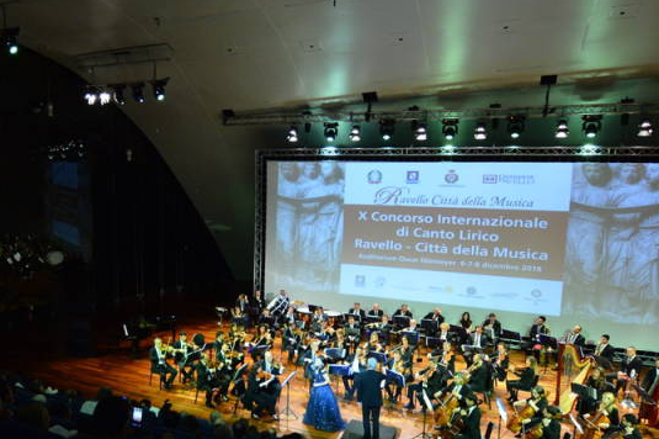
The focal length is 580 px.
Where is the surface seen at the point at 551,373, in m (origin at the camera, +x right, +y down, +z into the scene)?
(4.30, 3.13, 12.57)

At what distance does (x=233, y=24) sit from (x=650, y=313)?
32.6 feet

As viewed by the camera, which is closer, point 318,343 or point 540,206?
point 318,343

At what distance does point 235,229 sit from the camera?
679 inches

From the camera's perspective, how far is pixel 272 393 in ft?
27.9

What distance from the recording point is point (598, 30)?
31.0ft

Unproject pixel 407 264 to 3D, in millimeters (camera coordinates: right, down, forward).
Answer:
(1674, 1087, 14059)

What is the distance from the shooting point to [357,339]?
11328mm

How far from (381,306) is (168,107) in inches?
281

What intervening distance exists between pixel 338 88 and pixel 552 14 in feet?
14.9

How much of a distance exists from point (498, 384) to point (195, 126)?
29.8ft

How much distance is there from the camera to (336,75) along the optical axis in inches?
457

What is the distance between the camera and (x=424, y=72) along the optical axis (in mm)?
11241

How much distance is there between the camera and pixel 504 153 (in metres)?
13.3

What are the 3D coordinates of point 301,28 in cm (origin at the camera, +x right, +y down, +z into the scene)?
(-53, -298, 947)

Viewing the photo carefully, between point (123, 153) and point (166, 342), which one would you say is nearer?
point (166, 342)

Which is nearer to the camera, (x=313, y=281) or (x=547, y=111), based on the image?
(x=547, y=111)

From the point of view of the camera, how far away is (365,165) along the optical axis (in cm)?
1428

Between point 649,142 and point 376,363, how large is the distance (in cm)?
841

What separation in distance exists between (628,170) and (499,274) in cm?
308

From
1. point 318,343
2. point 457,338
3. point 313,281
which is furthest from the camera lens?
point 313,281

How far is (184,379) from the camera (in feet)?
32.2

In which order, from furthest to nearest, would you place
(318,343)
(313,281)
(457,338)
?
(313,281)
(457,338)
(318,343)
